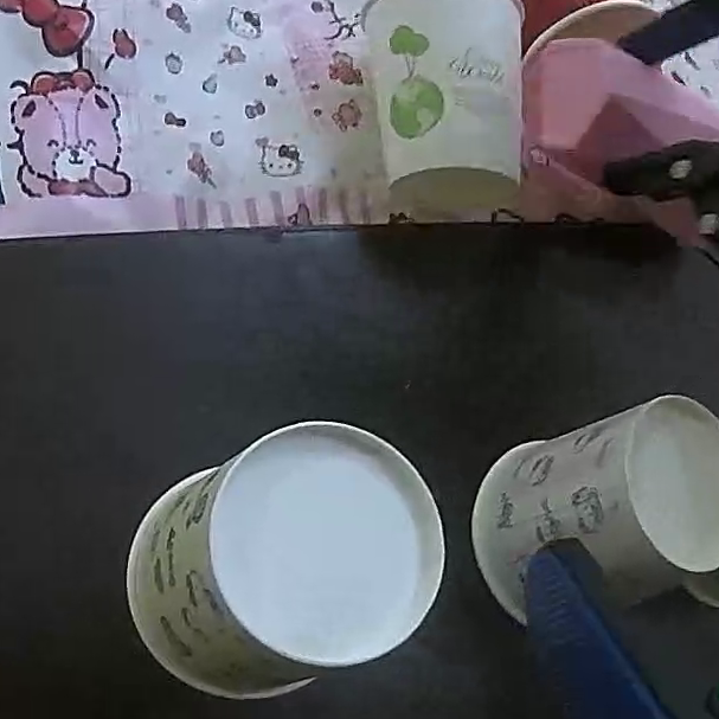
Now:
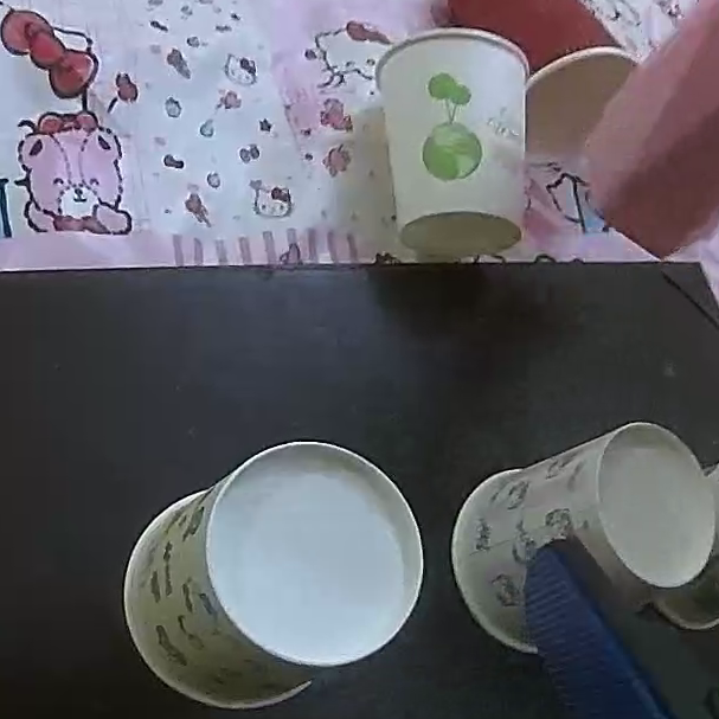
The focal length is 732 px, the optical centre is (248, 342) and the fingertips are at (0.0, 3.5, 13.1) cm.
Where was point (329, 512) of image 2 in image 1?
[343, 492]
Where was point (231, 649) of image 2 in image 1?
[237, 646]
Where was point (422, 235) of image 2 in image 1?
[419, 191]
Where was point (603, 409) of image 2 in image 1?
[630, 378]
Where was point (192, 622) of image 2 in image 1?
[196, 616]
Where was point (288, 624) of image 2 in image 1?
[296, 621]
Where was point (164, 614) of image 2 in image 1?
[167, 605]
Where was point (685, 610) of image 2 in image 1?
[712, 590]
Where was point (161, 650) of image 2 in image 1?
[166, 642]
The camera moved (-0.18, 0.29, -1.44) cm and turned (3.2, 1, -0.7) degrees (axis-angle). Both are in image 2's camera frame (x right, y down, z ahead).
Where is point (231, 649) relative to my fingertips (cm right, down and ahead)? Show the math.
Same point in image 1: (237, 646)
Lens distortion: large, but it has little effect on this depth
With the camera's turn undone = (237, 646) rotated by (-3.2, -1, 0.7) degrees = (220, 695)
Parallax in y = 695 - 649 = 46 px
Pixels from centre = 695 - 342 = 353 px
Depth = (focal length * move down - pixels from centre * move ahead) / parallax = (732 * 0.29 - 353 * (-1.44)) / 46 = (212.28 - (-508.32)) / 46 = 720.6 / 46 = 15.7 cm
Right of the camera: about -0.4 cm
Down from the camera: about 7.0 cm
From the fingertips = (right, down, depth) - fingertips = (-0.4, 7.0, 15.7) - (0.0, 3.5, 13.1) = (-0.4, 3.5, 2.6) cm
Between the fingers? no
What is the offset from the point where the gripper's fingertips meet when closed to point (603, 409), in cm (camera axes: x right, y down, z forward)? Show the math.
Same point in image 1: (630, 378)
Lens distortion: too large to triangulate
Estimated depth: about 29.6 cm
Right of the camera: about 15.7 cm
Down from the camera: about 3.0 cm
From the fingertips = (right, down, depth) - fingertips = (15.7, 3.0, 29.6) - (0.0, 3.5, 13.1) = (15.7, -0.5, 16.5) cm
Between the fingers? no
